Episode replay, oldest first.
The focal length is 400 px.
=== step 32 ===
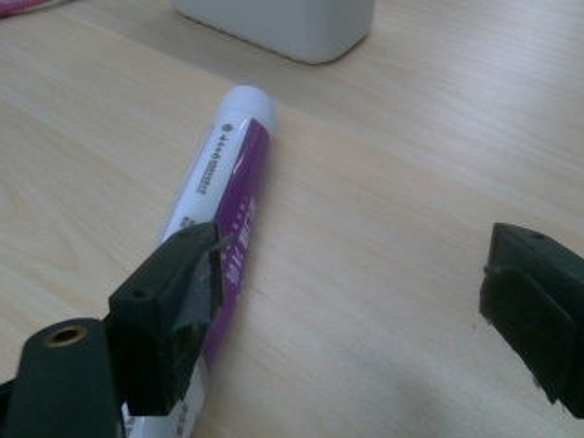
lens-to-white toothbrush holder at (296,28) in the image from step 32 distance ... 22.8 cm
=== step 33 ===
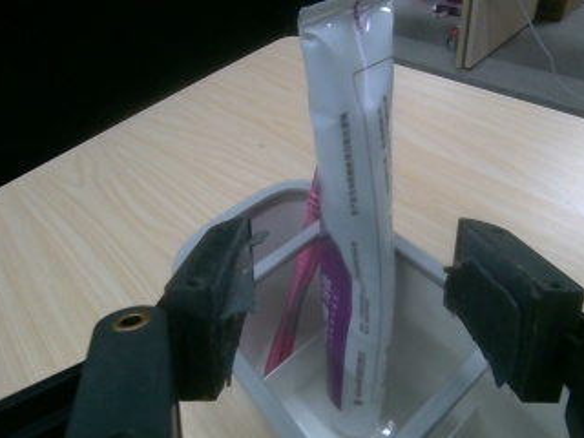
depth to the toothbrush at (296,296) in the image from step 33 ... 18.2 cm
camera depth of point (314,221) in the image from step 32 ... 17.4 cm
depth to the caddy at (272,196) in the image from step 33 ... 18.3 cm
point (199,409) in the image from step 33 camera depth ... 23.7 cm
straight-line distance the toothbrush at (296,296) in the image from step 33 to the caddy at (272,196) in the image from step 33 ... 4.7 cm
